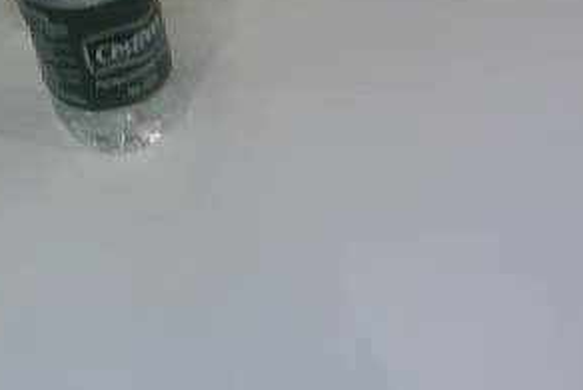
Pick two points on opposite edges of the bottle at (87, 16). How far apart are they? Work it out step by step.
Physical size ≈ 5.7 cm
Endpoints: (28, 27), (159, 3)
Apparent size = √((159 - 28)² + (27 - 3)²) = 133 px
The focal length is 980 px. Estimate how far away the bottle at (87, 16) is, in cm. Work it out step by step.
Depth = focal length × physical size / apparent size = 980 × 5.7 / 133 = 42.0 cm
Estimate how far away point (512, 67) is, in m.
0.49
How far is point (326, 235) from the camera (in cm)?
43.4
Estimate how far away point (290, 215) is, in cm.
44.2
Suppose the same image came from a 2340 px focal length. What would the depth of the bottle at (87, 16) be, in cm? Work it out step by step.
Depth = focal length × physical size / apparent size = 2340 × 5.7 / 133 = 100.3 cm
